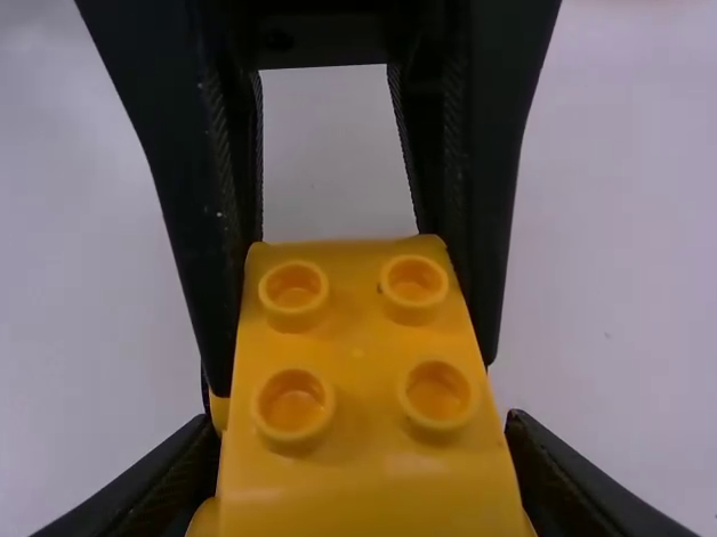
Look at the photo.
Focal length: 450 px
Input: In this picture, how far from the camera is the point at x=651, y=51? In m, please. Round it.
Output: 0.26 m
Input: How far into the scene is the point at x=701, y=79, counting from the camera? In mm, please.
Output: 241 mm
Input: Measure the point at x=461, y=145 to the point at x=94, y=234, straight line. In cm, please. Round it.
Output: 14 cm
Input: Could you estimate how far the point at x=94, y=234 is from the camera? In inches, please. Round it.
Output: 6 in
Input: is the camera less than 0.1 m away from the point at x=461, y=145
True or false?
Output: True
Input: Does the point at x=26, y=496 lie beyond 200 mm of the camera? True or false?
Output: False
